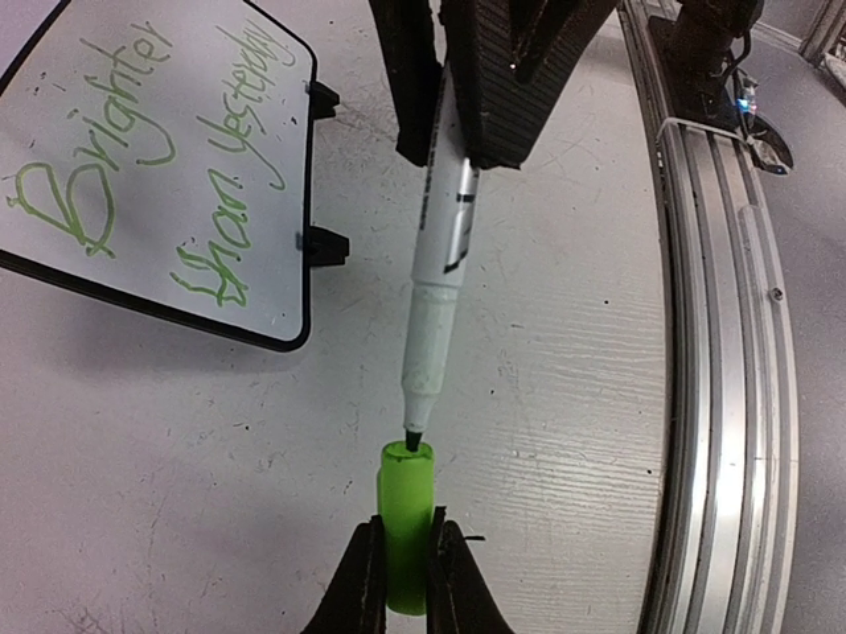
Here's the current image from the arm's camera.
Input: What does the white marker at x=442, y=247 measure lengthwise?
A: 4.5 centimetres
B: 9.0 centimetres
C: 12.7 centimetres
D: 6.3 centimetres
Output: D
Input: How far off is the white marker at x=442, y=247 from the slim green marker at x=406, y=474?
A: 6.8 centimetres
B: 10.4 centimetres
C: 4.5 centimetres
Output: C
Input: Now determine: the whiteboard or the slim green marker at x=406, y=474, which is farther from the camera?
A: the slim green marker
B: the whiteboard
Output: B
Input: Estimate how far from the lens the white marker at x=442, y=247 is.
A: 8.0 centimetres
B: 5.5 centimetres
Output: A
